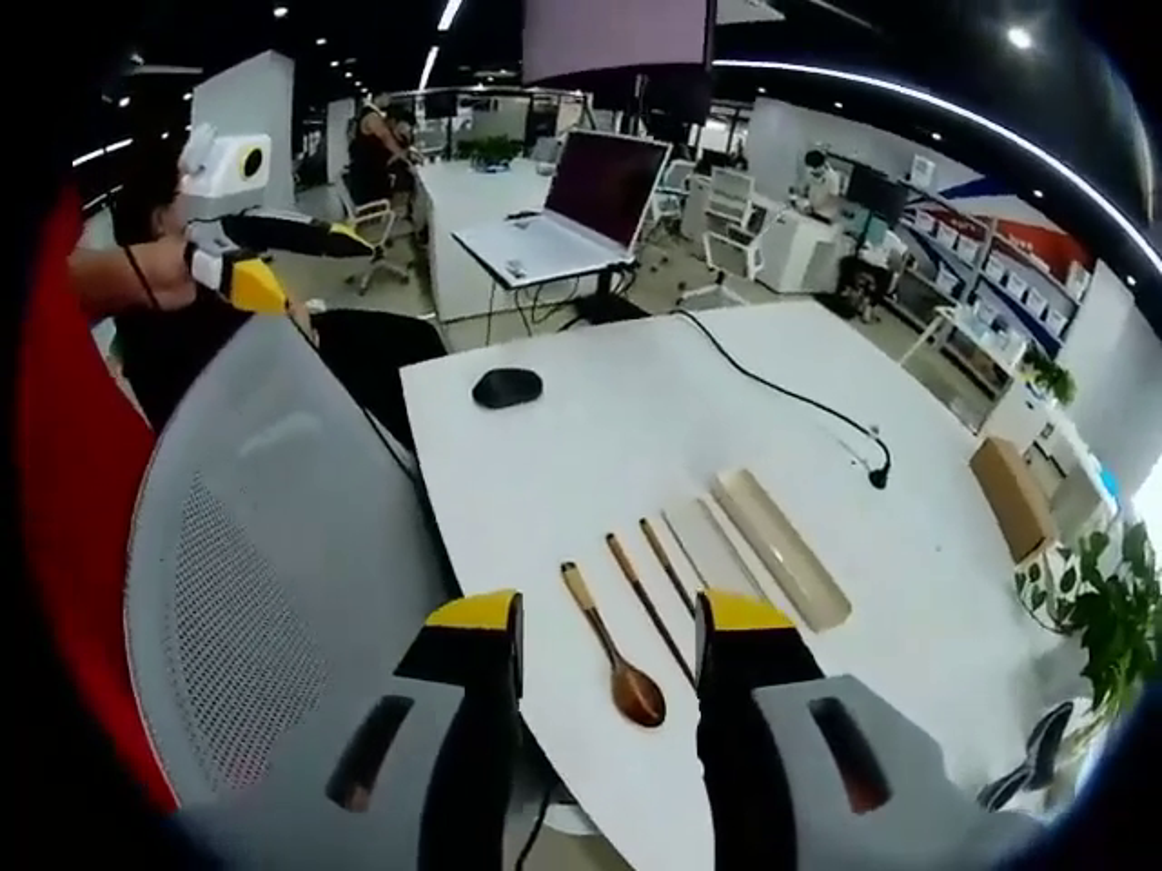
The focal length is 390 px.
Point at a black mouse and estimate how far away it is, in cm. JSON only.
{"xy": [505, 389], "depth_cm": 52.4}
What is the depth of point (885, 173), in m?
3.73
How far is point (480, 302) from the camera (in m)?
2.22
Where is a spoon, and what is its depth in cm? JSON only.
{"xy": [640, 699], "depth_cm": 26.8}
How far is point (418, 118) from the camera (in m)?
2.94
